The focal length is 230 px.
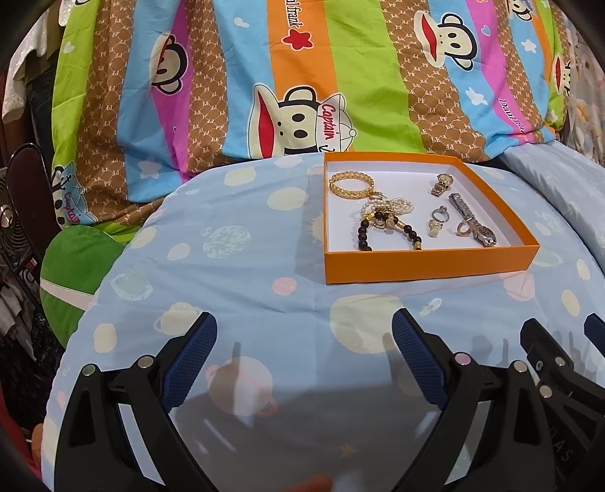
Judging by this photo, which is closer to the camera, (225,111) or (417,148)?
(417,148)

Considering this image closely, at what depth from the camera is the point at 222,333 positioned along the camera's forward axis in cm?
15.3

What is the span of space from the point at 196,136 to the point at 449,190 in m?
0.515

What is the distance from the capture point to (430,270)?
15.6 cm

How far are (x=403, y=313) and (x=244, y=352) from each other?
0.338ft

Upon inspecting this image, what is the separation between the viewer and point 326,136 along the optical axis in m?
0.415

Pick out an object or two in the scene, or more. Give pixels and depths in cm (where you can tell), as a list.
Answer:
- gold bangle (351, 184)
- green cushion (76, 273)
- striped cartoon monkey quilt (303, 83): 39.2 cm
- silver watch (473, 221): 20.4 cm
- orange box (427, 263): 15.2 cm
- gold watch (441, 184): 26.1 cm

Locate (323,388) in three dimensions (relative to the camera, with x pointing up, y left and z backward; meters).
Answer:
(-0.084, -0.013, -0.118)

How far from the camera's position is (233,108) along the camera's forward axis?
1.400 ft

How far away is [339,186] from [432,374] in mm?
248

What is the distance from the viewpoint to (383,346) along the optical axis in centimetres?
13.2

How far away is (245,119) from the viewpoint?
424mm

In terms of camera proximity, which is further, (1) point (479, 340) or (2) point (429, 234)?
(2) point (429, 234)

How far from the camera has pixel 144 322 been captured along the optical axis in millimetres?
161

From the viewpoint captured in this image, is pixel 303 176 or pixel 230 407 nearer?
pixel 230 407

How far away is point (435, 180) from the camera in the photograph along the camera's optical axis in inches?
11.16

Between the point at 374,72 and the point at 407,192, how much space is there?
1.046ft

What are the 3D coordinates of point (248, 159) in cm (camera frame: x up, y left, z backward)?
(17.7, 10.9, -44.4)
